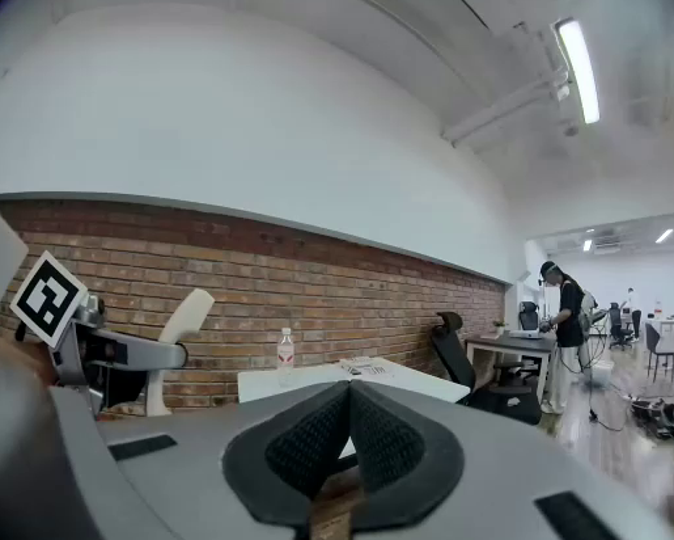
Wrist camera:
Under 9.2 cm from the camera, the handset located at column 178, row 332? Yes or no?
no
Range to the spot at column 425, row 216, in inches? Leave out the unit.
52.3
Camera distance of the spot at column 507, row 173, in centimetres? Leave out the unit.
231.1
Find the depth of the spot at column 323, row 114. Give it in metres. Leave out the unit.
0.995
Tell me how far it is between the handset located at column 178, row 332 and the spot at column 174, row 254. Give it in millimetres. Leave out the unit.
762
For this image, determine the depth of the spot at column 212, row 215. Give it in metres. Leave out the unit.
0.822
